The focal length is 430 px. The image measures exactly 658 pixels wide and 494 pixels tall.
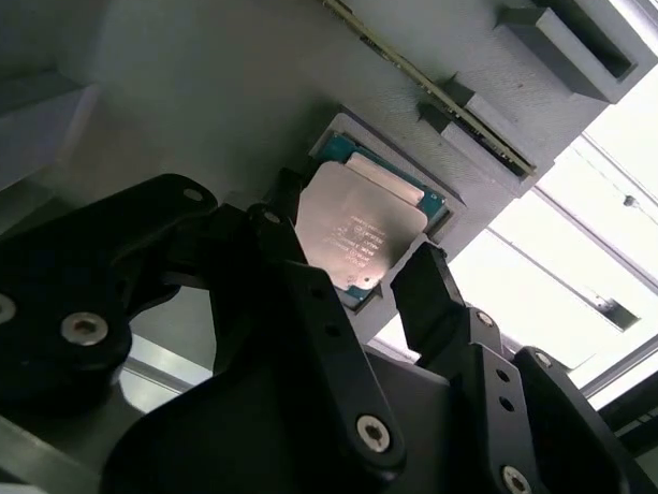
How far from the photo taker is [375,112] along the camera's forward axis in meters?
0.144

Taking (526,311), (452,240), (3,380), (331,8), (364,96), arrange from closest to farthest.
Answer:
(3,380)
(331,8)
(364,96)
(452,240)
(526,311)

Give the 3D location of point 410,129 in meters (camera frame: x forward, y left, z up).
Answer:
(0.147, -0.028, 0.041)

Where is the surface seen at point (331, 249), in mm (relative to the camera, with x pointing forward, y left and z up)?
(149, -1, -1)

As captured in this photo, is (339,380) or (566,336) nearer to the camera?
(339,380)

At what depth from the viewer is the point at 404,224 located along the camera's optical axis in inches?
5.72

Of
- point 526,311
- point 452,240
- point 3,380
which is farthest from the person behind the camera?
point 526,311

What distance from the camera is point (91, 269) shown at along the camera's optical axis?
71 mm

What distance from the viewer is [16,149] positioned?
4.58 inches

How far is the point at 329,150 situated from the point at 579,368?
176 millimetres

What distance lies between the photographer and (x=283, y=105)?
0.468 feet

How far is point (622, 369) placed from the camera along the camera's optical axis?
21.4 cm

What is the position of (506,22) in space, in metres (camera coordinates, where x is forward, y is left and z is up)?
(0.128, -0.054, 0.068)

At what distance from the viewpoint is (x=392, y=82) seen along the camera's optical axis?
0.139 m

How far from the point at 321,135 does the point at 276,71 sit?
0.085ft

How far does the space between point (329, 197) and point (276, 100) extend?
0.037 metres

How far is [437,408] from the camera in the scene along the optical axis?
8.3 cm

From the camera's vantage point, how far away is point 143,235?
0.280 feet

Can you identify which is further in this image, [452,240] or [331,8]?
[452,240]

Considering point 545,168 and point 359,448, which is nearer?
point 359,448

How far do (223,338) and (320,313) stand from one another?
0.031 m

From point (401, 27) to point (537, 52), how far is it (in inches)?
1.67
